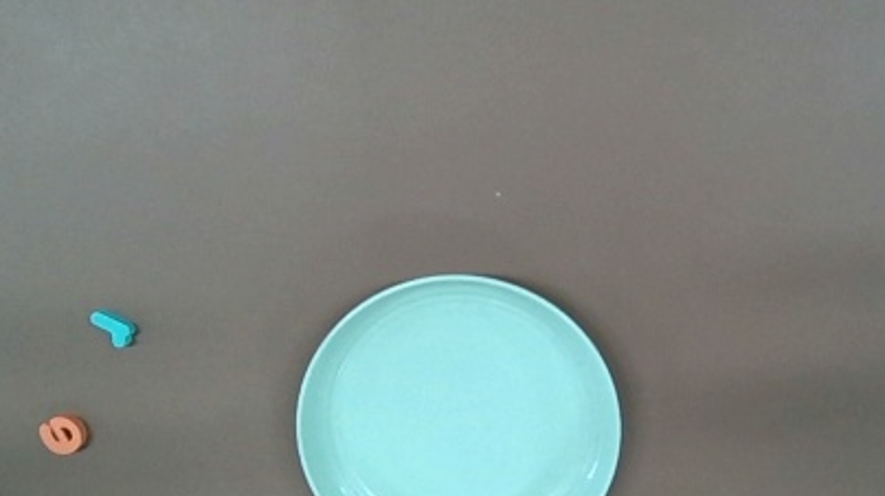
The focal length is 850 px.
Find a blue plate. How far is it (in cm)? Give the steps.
Location: (457, 413)
Opposite edges: (297, 426), (620, 426)
Apparent size = 620 − 297 = 323 px
True size ≈ 19.8 cm
Distance from the camera = focal length × true size / apparent size = 850 × 19.8 / 323 = 52.1 cm
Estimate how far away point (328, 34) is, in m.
0.492
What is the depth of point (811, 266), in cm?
51.7
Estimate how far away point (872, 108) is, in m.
0.497
